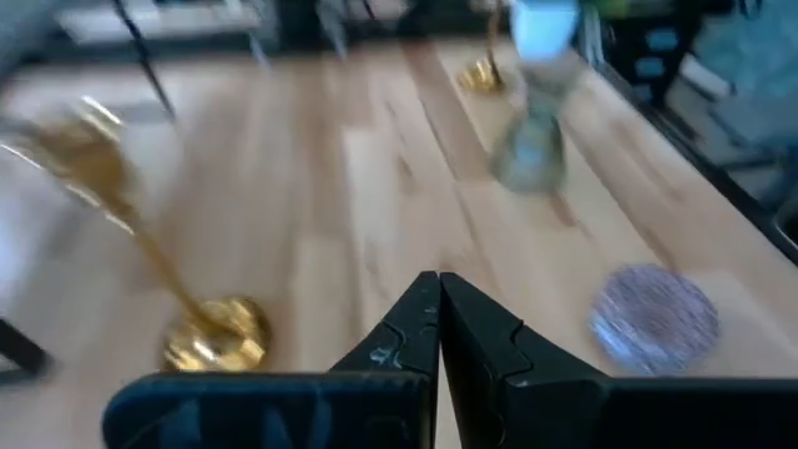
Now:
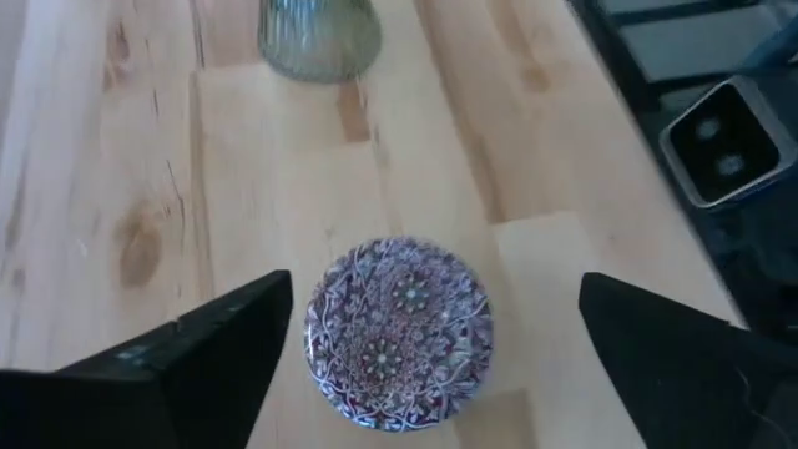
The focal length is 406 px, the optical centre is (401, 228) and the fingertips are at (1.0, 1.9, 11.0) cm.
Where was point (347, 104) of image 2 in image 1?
[557, 206]
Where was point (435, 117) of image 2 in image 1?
[615, 215]
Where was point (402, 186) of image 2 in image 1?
[607, 252]
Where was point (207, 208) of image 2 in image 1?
[490, 264]
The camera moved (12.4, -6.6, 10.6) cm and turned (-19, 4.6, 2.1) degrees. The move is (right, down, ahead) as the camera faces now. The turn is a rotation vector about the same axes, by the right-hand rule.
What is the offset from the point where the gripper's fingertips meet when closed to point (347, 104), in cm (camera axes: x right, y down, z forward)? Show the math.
Same point in image 1: (557, 206)
Lens distortion: small
With the camera's turn undone = (557, 206) rotated by (19, -4.6, -2.1) degrees = (527, 60)
Disparity in x = 527 - 347 = 180 px
Pixels from centre = 527 - 401 = 126 px
Depth = (focal length * move right - pixels from centre * move ahead) / disparity = (406 * 12.4 - 126 * 10.6) / 180 = (5034.4 - 1335.6) / 180 = 3698.8 / 180 = 20.5 cm
Right of the camera = (x - centre x) * depth / focal length = (347 - 401) * 20.5 / 406 = -2.7 cm
Down from the camera = (y - centre y) * depth / focal length = (104 - 228) * 20.5 / 406 = -6.3 cm
Offset = (right, down, depth) - fingertips = (-2.7, -6.3, 20.5) - (1.0, 1.9, 11.0) = (-3.7, -8.2, 9.5) cm
Would closing now pinch that exact spot? no
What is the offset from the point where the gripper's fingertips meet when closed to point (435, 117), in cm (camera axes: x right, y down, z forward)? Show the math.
Same point in image 1: (615, 215)
Lens distortion: small
With the camera's turn undone = (615, 215) rotated by (19, -4.6, -2.1) degrees = (585, 69)
Disparity in x = 585 - 435 = 150 px
Pixels from centre = 585 - 401 = 184 px
Depth = (focal length * move right - pixels from centre * move ahead) / disparity = (406 * 12.4 - 184 * 10.6) / 150 = (5034.4 - 1950.4) / 150 = 3084 / 150 = 20.6 cm
Right of the camera = (x - centre x) * depth / focal length = (435 - 401) * 20.6 / 406 = 1.7 cm
Down from the camera = (y - centre y) * depth / focal length = (117 - 228) * 20.6 / 406 = -5.6 cm
Offset = (right, down, depth) - fingertips = (1.7, -5.6, 20.6) - (1.0, 1.9, 11.0) = (0.7, -7.5, 9.6) cm
Would closing now pinch that exact spot? no
